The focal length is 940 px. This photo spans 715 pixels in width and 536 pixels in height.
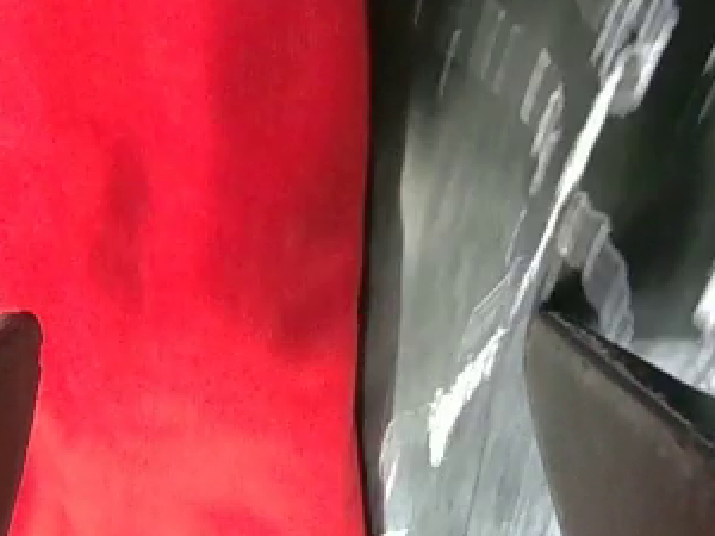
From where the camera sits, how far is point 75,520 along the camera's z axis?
0.665 feet

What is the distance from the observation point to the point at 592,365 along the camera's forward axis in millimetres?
121

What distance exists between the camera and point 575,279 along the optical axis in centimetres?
14.6

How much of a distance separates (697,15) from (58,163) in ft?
0.326

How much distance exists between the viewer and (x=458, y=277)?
6.02 inches

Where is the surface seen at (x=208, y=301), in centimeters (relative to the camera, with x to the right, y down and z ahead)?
(-2.5, 0.5, 15.6)

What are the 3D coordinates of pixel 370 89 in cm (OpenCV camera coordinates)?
(0.2, -2.7, 13.9)

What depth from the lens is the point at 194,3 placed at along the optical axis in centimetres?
12.8

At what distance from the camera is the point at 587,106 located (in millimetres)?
130

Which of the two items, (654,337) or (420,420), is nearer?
(654,337)

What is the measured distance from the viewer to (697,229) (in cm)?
13.5

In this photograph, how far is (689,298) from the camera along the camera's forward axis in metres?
0.142

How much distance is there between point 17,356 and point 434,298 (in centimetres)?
6.7

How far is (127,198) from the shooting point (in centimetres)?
15.1

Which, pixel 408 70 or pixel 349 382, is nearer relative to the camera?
pixel 408 70

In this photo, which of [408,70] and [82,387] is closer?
[408,70]

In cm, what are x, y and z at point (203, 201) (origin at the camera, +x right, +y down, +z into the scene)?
(-2.4, -1.1, 14.6)

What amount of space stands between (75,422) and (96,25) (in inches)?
3.32

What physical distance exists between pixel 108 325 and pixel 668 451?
10.3 centimetres

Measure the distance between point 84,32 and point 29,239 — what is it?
0.044m
